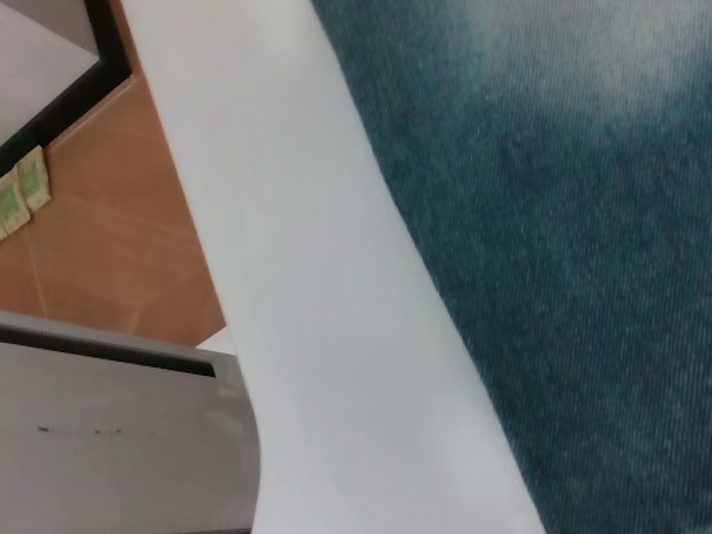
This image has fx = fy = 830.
The surface at x=477, y=523 — depth in millimeters? Roughly is fine.
218mm
Camera distance of the surface at x=344, y=441 in millimeters? Roughly is fine.
243mm
Which of the surface at x=57, y=275 and the surface at x=121, y=427 is at the front, depth-wise?
the surface at x=121, y=427
distance from camera to the surface at x=300, y=325 in millimeters? Roughly is fine.
260mm
